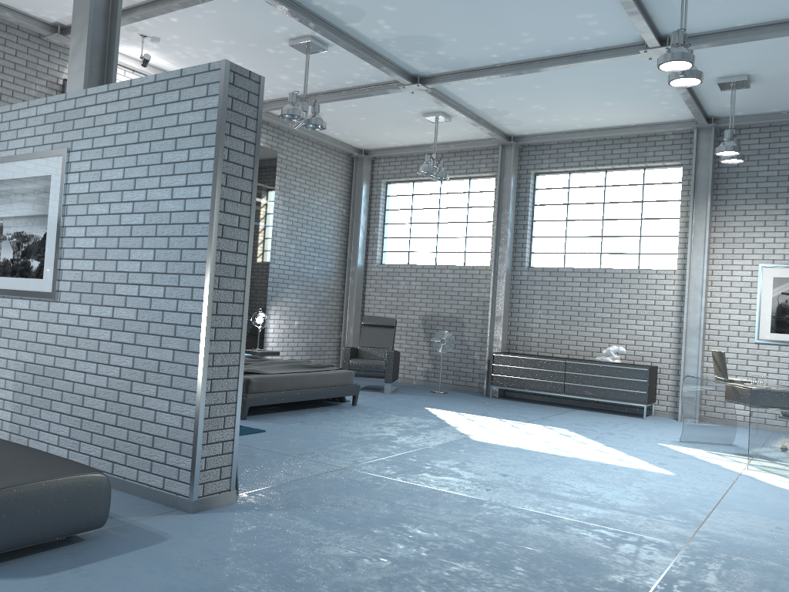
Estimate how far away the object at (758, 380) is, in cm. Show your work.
Endpoints: (745, 380), (774, 384)
Actual size ≈ 26.3 cm
Size in pixels = √((774 - 745)² + (384 - 380)²) = 29 px
Focal length ≈ 680 px
Depth = focal length × actual size / size in pixels = 680 × 26.3 / 29 = 616.7 cm
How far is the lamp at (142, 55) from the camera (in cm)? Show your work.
Endpoints: (145, 35), (145, 67)
Actual size ≈ 35.9 cm
Size in pixels = 67 - 35 = 32 px
Depth = focal length × actual size / size in pixels = 680 × 35.9 / 32 = 762.9 cm
